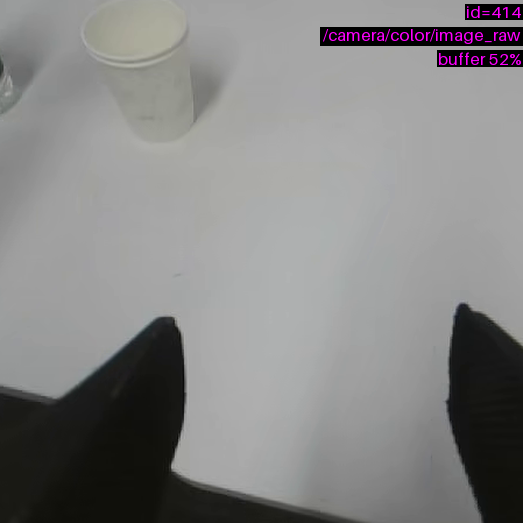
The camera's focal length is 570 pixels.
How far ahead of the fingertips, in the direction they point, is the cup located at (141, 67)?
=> 305 millimetres
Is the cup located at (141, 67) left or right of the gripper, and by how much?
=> Left by 114 millimetres
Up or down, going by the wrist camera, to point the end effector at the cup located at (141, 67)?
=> Up
